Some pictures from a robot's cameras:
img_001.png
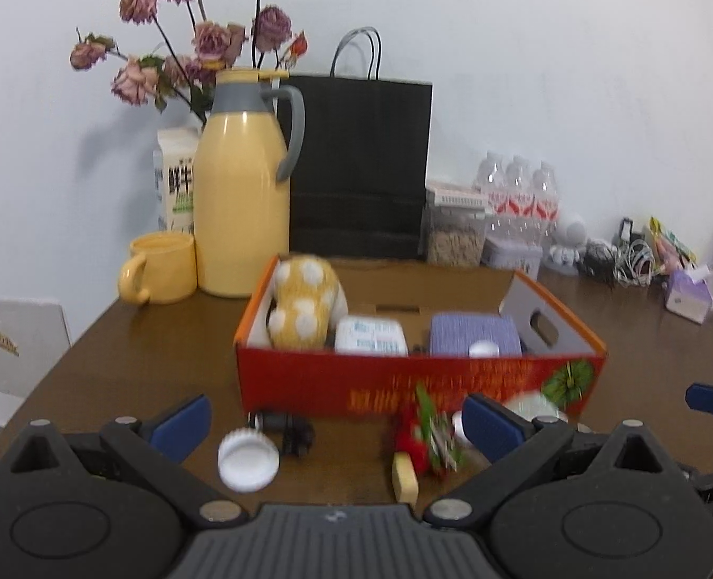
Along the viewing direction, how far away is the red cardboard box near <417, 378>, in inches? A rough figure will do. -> approximately 12in
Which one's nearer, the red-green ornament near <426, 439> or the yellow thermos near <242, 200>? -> the red-green ornament
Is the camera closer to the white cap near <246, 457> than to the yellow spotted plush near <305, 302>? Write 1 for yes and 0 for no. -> 1
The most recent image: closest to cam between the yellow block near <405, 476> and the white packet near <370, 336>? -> the yellow block
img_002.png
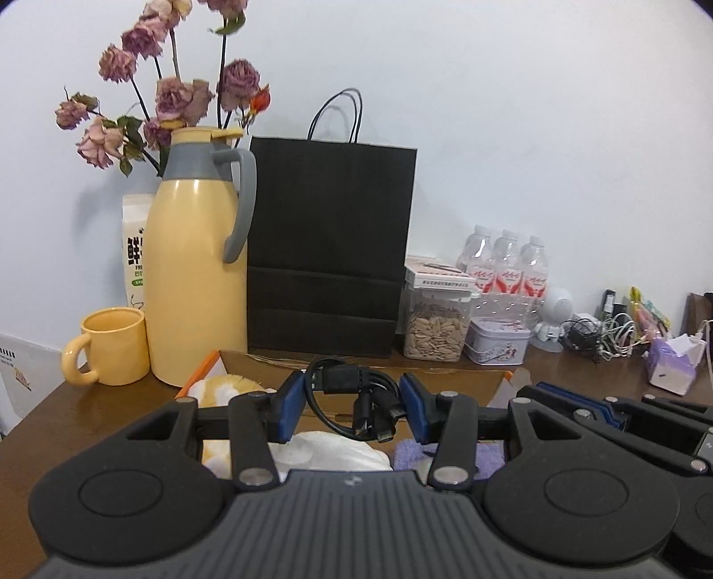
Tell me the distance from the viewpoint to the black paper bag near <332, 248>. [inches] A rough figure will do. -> approximately 19in
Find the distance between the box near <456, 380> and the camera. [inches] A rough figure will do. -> approximately 14in
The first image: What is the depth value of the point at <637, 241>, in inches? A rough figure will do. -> approximately 30in
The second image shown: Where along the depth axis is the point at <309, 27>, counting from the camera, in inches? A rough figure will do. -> approximately 19in
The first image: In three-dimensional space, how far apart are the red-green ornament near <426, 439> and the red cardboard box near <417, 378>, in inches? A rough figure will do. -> approximately 2in
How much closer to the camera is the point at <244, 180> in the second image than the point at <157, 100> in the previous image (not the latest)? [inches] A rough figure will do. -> 7in
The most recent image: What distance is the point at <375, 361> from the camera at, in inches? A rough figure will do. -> approximately 20in
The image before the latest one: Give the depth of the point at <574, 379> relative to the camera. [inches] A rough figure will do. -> approximately 12in
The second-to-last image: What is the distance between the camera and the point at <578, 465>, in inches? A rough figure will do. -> approximately 3in
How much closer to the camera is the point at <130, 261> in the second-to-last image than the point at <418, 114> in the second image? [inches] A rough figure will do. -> 4in
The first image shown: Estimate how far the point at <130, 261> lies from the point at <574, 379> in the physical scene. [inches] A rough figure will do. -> approximately 20in
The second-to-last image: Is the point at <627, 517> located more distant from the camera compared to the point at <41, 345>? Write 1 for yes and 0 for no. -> 0
